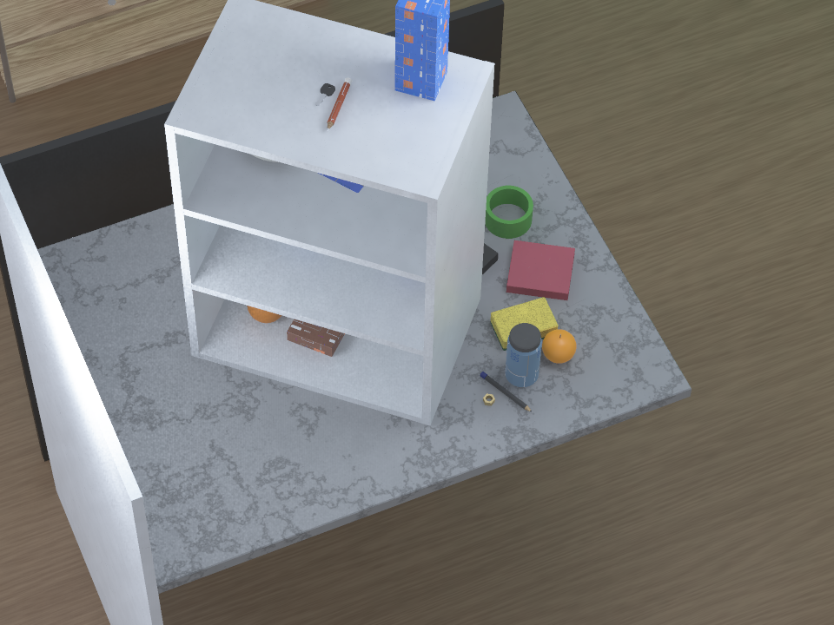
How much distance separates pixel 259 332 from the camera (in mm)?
4527

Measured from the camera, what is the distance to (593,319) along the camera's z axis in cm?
457.5

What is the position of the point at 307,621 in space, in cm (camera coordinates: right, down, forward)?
(-23.6, 66.6, 520.4)

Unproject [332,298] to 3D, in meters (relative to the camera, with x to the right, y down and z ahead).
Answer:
(-0.150, -0.025, 4.302)

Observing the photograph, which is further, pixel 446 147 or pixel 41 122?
pixel 41 122

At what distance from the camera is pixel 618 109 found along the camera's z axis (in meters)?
6.018

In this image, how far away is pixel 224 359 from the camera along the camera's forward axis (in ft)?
14.738

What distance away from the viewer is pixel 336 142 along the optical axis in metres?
3.933

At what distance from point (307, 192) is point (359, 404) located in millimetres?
488

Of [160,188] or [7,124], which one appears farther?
[7,124]

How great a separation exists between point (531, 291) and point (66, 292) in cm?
88.1

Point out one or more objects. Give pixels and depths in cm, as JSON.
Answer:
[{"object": "box", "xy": [421, 46], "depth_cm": 388.2}, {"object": "sponge", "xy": [523, 314], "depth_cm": 453.9}]

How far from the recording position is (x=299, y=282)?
4.321 m

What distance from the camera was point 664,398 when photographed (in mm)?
4477

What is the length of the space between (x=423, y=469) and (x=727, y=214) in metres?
1.711

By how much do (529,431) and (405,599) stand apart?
0.931 meters

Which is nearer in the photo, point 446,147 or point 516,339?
point 446,147

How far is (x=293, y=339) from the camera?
14.790 feet
